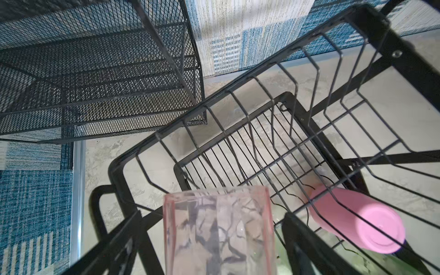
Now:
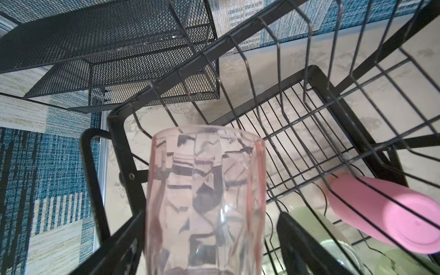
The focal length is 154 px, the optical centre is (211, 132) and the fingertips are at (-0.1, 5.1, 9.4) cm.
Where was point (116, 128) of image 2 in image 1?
[120, 180]
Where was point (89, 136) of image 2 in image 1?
[97, 197]
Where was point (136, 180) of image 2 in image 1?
[142, 230]
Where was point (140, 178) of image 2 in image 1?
[145, 225]
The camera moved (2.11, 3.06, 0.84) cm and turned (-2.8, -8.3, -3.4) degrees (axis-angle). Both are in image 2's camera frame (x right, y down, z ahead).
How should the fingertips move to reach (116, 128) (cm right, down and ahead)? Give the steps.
In image 1: (120, 180)
Lens distortion: small
Corrected for the turn = (120, 180) rotated by (2.8, 8.3, 3.4) degrees = (147, 164)
Parallax in y = 164 - 128 = 36 px
Pixels from centre = 164 - 132 = 32 px
Depth = (focal length * move down - pixels from centre * move ahead) / parallax = (154 * 3.06 - 32 * 0.84) / 36 = (471.24 - 26.88) / 36 = 444.36 / 36 = 12.3 cm
Right of the camera = (x - centre x) * depth / focal length = (116 - 211) * 12.3 / 154 = -7.6 cm
Down from the camera = (y - centre y) * depth / focal length = (128 - 132) * 12.3 / 154 = -0.3 cm
From the fingertips = (right, down, depth) - fingertips = (-7.6, -0.3, 12.3) - (-0.1, 5.1, 9.4) = (-7.5, -5.4, 2.9) cm
If I closed now, would that point be between the fingertips? no
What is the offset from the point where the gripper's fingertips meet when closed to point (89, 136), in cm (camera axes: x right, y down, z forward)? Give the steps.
In image 1: (97, 197)
Lens distortion: small, but non-square pixels can throw off triangulation
Depth by eye: about 10.5 cm
Right of the camera = (x - centre x) * depth / focal length = (89 - 211) * 10.5 / 154 = -8.3 cm
Down from the camera = (y - centre y) * depth / focal length = (136 - 132) * 10.5 / 154 = 0.3 cm
From the fingertips = (right, down, depth) - fingertips = (-8.3, 0.3, 10.5) - (-0.1, 5.1, 9.4) = (-8.2, -4.8, 1.1) cm
If I closed now, would that point be between the fingertips? no
